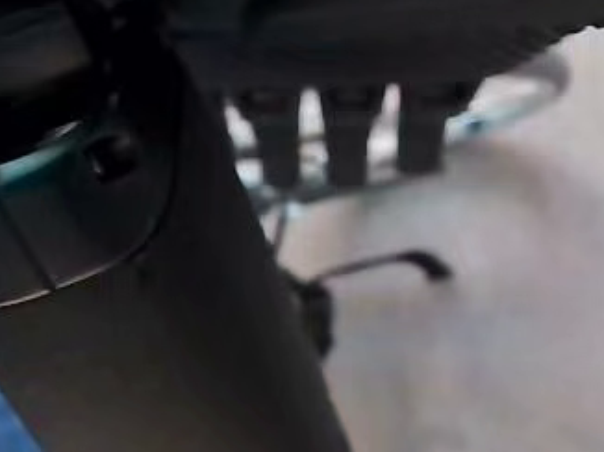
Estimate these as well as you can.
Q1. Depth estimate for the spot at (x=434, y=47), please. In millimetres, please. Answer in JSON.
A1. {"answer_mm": 65}

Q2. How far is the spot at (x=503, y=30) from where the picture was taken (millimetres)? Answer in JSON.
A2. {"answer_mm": 63}

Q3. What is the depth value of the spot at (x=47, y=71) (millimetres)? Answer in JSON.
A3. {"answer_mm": 55}

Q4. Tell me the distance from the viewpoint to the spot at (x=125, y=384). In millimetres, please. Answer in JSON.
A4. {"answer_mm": 63}

